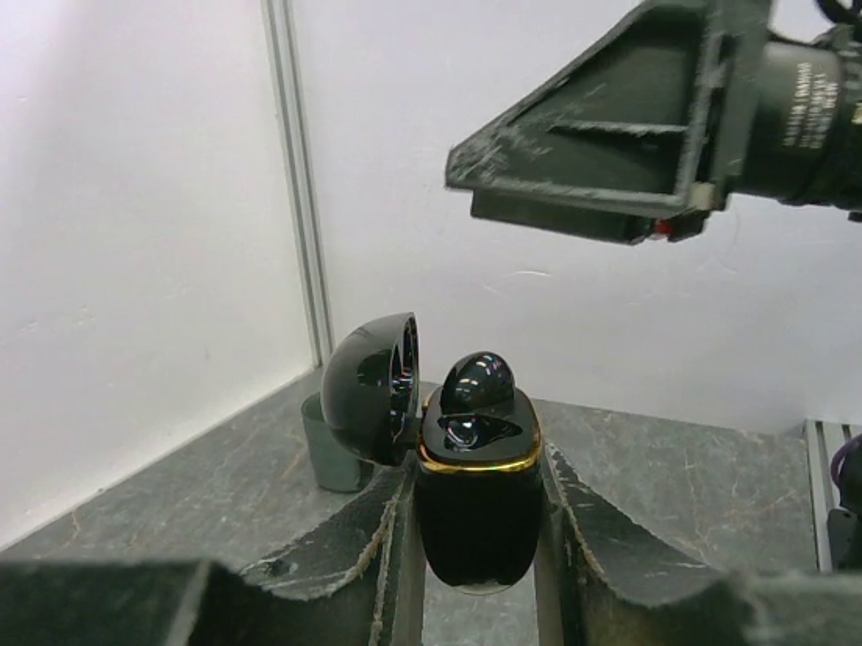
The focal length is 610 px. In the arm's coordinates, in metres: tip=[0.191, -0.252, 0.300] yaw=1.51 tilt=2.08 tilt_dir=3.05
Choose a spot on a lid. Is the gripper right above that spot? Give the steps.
Lid: at (370, 390)
Spot straight below the gripper: below the image
Error right in the image ~ -0.017 m
Error up in the image ~ -0.037 m (as if seen from straight overhead; perspective puts the point's pixel above the landing spot)
Image right, in the arm's axes = (cos(yaw), sin(yaw)) = (cos(1.51), sin(1.51)) = (0.061, 0.998)
Image up, in the arm's axes = (-sin(yaw), cos(yaw)) = (-0.998, 0.061)
Move = error right * image right + error up * image up = -0.017 * (0.061, 0.998) + (-0.037) * (-0.998, 0.061) = (0.036, -0.019) m
New position = tip + move = (0.191, -0.252) + (0.036, -0.019) = (0.227, -0.271) m
Length of the move = sqrt(0.036**2 + (-0.019)**2) = 0.041 m
Lined up (within 0.02 m)? 0.041 >= 0.02, so no
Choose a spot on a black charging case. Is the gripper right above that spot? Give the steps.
Black charging case: at (480, 507)
Spot straight below the gripper: below the image
Error right in the image ~ 0.000 m
Error up in the image ~ -0.037 m (as if seen from straight overhead; perspective puts the point's pixel above the landing spot)
Image right, in the arm's axes = (cos(yaw), sin(yaw)) = (cos(1.51), sin(1.51)) = (0.061, 0.998)
Image up, in the arm's axes = (-sin(yaw), cos(yaw)) = (-0.998, 0.061)
Move = error right * image right + error up * image up = 0.000 * (0.061, 0.998) + (-0.037) * (-0.998, 0.061) = (0.037, -0.002) m
New position = tip + move = (0.191, -0.252) + (0.037, -0.002) = (0.228, -0.254) m
Length of the move = sqrt(0.037**2 + (-0.002)**2) = 0.037 m
Lined up (within 0.02 m)? 0.037 >= 0.02, so no
